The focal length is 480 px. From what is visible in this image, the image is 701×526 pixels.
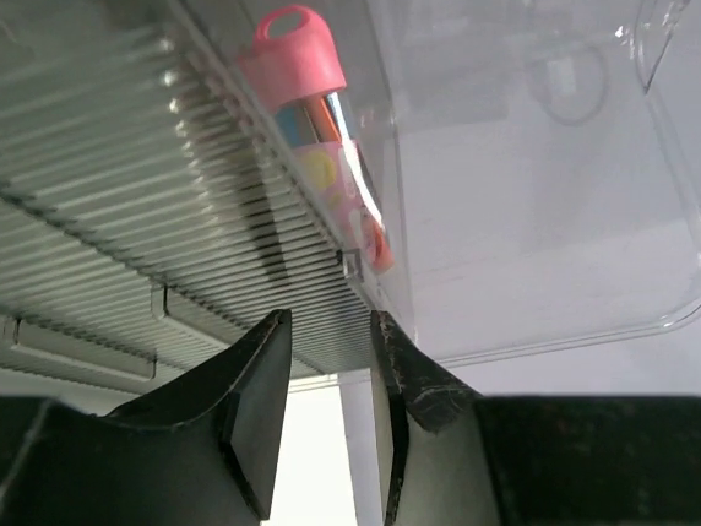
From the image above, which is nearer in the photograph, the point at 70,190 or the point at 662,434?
the point at 662,434

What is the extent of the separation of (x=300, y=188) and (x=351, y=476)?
26.59 inches

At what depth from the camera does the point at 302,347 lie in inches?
8.18

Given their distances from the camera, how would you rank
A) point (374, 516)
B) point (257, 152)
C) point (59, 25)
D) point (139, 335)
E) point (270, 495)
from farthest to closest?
1. point (374, 516)
2. point (139, 335)
3. point (270, 495)
4. point (257, 152)
5. point (59, 25)

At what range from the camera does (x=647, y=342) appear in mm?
669

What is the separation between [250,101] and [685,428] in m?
0.07

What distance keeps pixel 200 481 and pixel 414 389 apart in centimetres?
3.9

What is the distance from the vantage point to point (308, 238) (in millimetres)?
120

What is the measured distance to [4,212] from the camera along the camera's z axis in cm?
10.1

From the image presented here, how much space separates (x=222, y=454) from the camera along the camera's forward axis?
70mm

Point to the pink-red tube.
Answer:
(313,128)

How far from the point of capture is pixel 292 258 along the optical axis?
129 millimetres

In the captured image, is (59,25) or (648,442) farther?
(59,25)

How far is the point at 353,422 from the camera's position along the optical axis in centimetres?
73.3

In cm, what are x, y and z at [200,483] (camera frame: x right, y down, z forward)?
(-1.9, 2.8, 6.0)

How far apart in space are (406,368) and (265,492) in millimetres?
41

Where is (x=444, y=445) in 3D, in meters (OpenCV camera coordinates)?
(0.009, 0.017, 0.044)

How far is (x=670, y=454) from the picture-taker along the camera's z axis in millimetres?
32
